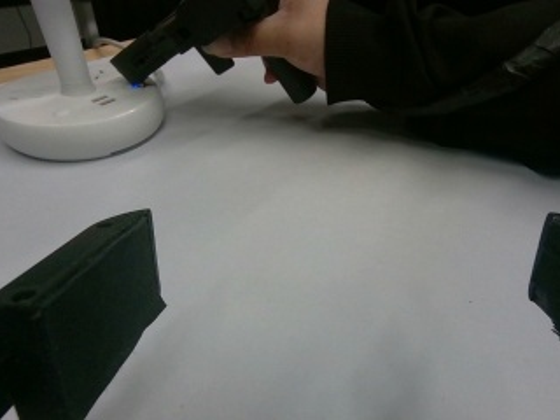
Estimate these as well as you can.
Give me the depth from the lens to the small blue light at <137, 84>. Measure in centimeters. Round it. 31 cm
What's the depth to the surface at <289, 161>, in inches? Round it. 11 in
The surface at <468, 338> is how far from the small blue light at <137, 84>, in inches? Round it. 11 in
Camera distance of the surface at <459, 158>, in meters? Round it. 0.30 m
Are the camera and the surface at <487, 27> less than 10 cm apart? no
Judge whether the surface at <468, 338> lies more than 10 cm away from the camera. yes
